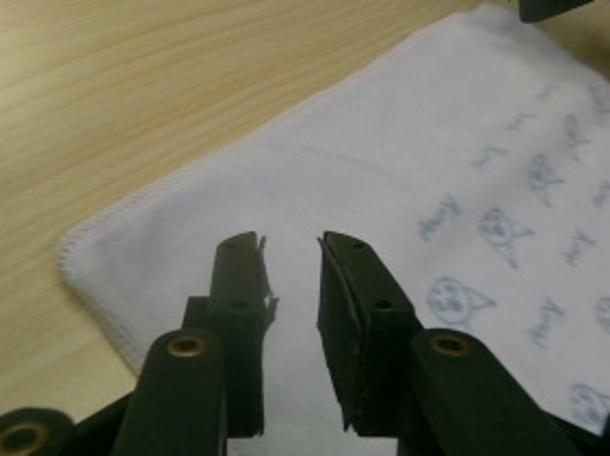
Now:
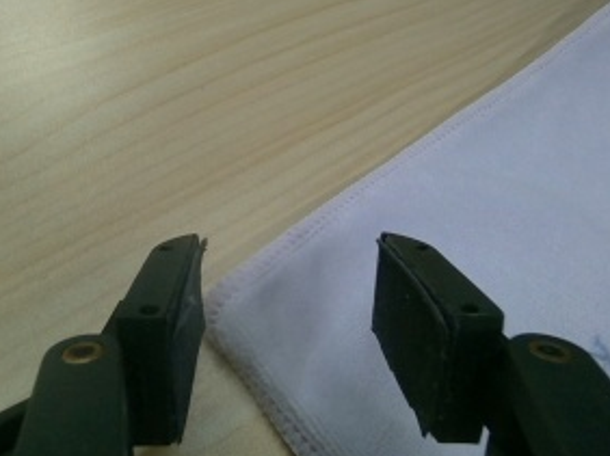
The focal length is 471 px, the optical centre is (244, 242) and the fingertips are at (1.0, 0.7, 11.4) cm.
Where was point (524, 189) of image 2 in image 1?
[349, 160]
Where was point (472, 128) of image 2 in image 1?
[306, 116]
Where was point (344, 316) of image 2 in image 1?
[181, 261]
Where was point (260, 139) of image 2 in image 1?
[124, 125]
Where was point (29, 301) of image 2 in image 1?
out of view
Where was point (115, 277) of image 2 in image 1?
out of view
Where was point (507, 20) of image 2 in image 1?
[352, 29]
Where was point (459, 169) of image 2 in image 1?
[295, 146]
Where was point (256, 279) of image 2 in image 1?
[98, 230]
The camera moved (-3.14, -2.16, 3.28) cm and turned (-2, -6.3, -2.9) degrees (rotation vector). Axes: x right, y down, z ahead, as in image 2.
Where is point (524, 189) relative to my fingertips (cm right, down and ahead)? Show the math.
Match in image 1: (349, 160)
Lens distortion: small
Corrected for the turn = (349, 160) rotated by (2, 6.3, 2.9) degrees = (411, 147)
Parallax in x = 411 - 524 = -113 px
Pixels from centre = 411 - 244 = 167 px
Depth = (focal length * move right - pixels from centre * move ahead) / parallax = (471 * (-3.14) - 167 * 3.28) / (-113) = (-1478.94 - 547.76) / (-113) = -2026.7 / (-113) = 17.9 cm
Right of the camera = (x - centre x) * depth / focal length = (524 - 244) * 17.9 / 471 = 10.6 cm
Down from the camera = (y - centre y) * depth / focal length = (189 - 242) * 17.9 / 471 = -2.0 cm
From the fingertips = (right, down, depth) - fingertips = (10.6, -2.0, 17.9) - (1.0, 0.7, 11.4) = (9.6, -2.7, 6.5) cm
Between the fingers? no
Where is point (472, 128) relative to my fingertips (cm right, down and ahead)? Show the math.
Match in image 1: (306, 116)
Lens distortion: small
Corrected for the turn = (306, 116) rotated by (2, 6.3, 2.9) degrees = (368, 100)
Parallax in x = 368 - 472 = -104 px
Pixels from centre = 368 - 244 = 124 px
Depth = (focal length * move right - pixels from centre * move ahead) / parallax = (471 * (-3.14) - 124 * 3.28) / (-104) = (-1478.94 - 406.72) / (-104) = -1885.66 / (-104) = 18.1 cm
Right of the camera = (x - centre x) * depth / focal length = (472 - 244) * 18.1 / 471 = 8.8 cm
Down from the camera = (y - centre y) * depth / focal length = (128 - 242) * 18.1 / 471 = -4.4 cm
From the fingertips = (right, down, depth) - fingertips = (8.8, -4.4, 18.1) - (1.0, 0.7, 11.4) = (7.8, -5.1, 6.7) cm
Between the fingers? no
